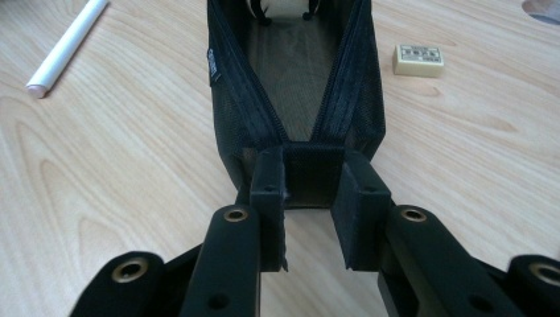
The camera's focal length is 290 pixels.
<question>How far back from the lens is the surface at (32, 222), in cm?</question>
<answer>Approximately 16.1 cm.</answer>
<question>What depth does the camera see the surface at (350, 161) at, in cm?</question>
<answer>Approximately 9.1 cm.</answer>
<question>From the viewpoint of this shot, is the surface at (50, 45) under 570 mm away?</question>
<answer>Yes.</answer>
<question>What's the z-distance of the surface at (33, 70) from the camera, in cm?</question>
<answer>Approximately 24.2 cm.</answer>
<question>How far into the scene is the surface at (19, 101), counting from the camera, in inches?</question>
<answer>Approximately 8.7 in.</answer>
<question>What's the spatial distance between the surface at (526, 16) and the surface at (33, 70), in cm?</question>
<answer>Approximately 43.2 cm.</answer>
